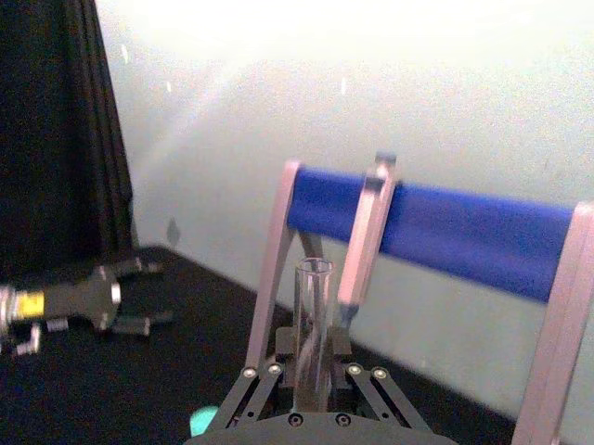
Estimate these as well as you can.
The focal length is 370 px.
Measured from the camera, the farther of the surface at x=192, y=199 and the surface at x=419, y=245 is the surface at x=192, y=199.
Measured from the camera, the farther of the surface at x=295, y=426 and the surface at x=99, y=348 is the surface at x=99, y=348.
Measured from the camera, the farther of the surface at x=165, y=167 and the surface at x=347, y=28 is the surface at x=165, y=167.
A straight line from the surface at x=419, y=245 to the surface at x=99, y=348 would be 0.48 m long.
